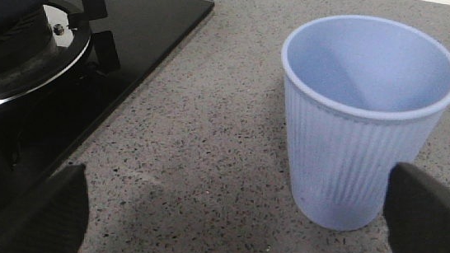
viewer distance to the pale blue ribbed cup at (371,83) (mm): 236
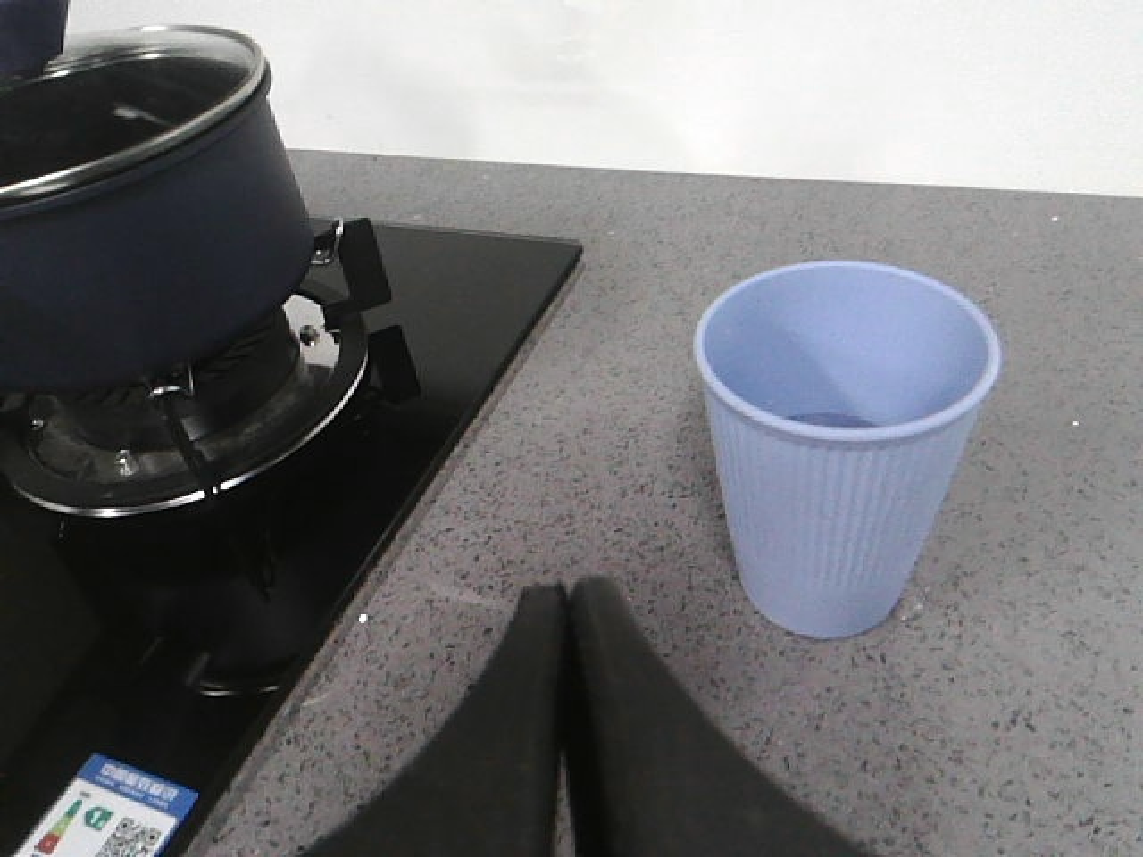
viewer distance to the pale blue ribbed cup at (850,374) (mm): 295
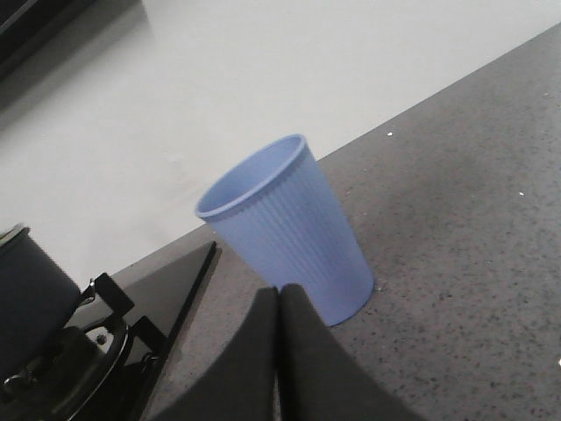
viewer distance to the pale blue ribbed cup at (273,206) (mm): 229
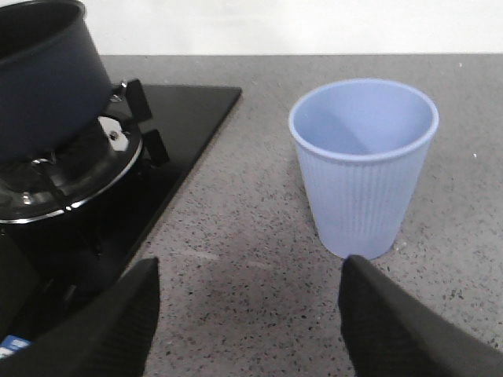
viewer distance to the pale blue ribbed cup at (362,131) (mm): 269
